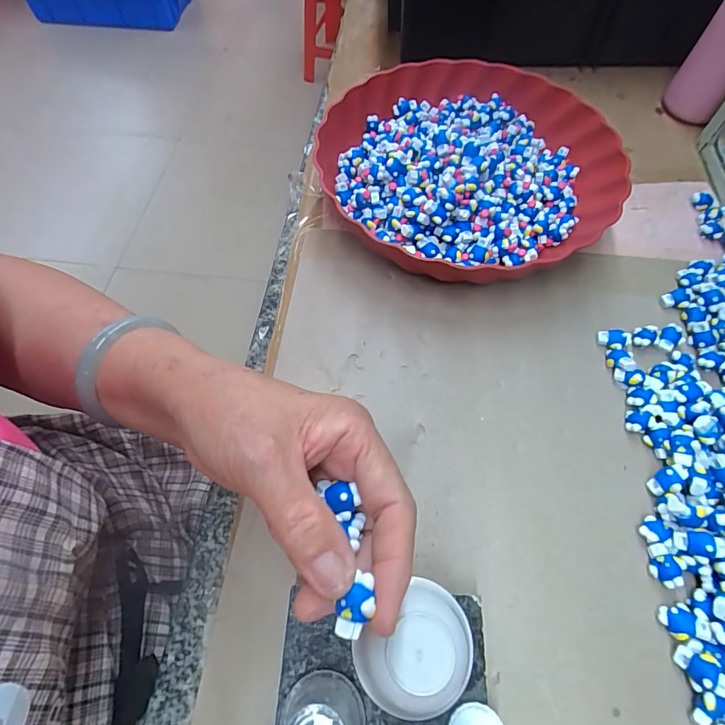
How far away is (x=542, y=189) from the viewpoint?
1.194 ft

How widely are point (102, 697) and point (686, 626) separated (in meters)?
0.302

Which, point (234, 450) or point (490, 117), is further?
point (490, 117)

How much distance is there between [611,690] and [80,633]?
0.893ft

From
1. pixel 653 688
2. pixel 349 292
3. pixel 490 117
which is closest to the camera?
pixel 653 688

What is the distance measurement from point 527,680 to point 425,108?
44.9 cm

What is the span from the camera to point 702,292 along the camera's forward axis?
0.322m

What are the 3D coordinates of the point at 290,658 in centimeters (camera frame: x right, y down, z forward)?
(-3.5, 14.4, 20.9)

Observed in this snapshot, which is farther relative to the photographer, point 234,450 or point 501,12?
point 501,12

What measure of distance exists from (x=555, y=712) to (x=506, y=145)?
1.347 ft

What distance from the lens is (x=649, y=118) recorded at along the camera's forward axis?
0.455m

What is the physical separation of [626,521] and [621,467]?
33mm

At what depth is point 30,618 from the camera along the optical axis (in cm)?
16.4

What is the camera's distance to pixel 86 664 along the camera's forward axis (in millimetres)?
217

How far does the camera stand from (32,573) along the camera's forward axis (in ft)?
0.561

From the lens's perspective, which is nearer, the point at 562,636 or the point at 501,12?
the point at 562,636

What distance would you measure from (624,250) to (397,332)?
8.38 inches

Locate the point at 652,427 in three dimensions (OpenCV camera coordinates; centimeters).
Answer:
(18.7, 4.2, 27.6)

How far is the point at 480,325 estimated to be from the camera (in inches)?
12.65

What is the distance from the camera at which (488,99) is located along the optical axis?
0.412 meters

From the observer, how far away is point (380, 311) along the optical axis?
1.065ft

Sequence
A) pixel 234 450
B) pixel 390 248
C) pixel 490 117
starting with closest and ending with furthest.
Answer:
1. pixel 234 450
2. pixel 390 248
3. pixel 490 117

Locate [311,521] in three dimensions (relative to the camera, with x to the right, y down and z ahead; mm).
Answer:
(-18, 57, 153)
